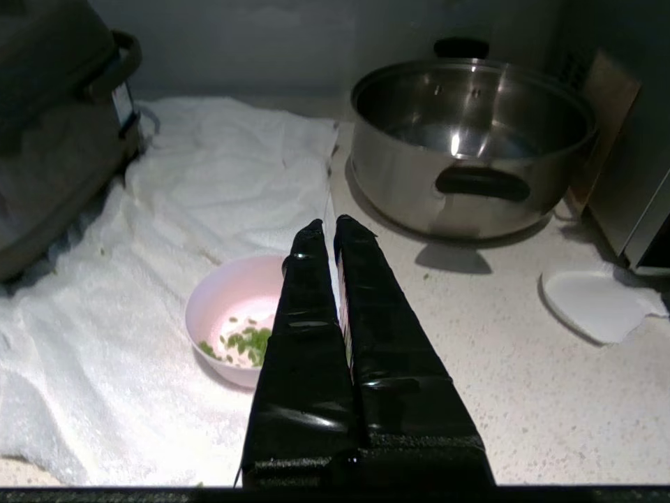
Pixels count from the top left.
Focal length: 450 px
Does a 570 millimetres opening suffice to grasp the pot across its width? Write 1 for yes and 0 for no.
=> 1
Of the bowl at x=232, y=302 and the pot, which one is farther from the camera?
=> pot
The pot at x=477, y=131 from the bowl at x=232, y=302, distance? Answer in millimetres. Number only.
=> 389
